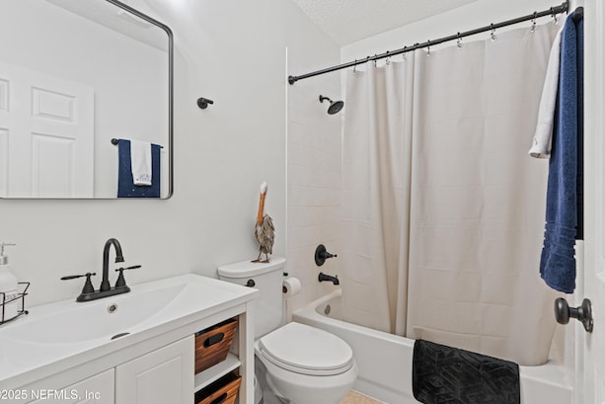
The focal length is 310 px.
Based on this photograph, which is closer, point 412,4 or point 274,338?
point 274,338

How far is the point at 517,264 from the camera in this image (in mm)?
1476

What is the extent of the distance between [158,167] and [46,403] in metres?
0.88

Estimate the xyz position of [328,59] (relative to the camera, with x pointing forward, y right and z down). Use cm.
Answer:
(248, 20, -113)

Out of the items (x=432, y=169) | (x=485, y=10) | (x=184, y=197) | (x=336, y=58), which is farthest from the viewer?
(x=336, y=58)

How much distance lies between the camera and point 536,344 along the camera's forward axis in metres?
1.42

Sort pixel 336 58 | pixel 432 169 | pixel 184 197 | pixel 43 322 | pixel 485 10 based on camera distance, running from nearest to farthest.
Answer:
pixel 43 322 < pixel 184 197 < pixel 432 169 < pixel 485 10 < pixel 336 58

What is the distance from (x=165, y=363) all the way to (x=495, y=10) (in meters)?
2.63

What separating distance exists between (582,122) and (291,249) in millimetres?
1543

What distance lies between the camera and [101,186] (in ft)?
3.72

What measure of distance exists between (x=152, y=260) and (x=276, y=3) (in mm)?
1674

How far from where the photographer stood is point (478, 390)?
1424 mm

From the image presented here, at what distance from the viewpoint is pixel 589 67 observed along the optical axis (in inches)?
24.2

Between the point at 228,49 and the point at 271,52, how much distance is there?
0.37m

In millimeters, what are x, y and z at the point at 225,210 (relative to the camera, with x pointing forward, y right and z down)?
(1586, -390, 46)

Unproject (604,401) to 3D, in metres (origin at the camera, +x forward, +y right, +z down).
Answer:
(0.51, 0.50, 0.33)

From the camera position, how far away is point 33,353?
2.32 ft

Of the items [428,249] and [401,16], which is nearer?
[428,249]

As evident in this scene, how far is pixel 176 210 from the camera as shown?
1367 mm

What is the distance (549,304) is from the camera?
4.65ft

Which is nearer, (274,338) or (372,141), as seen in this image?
(274,338)

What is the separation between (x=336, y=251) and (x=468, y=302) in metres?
1.03

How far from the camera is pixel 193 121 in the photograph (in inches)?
57.1
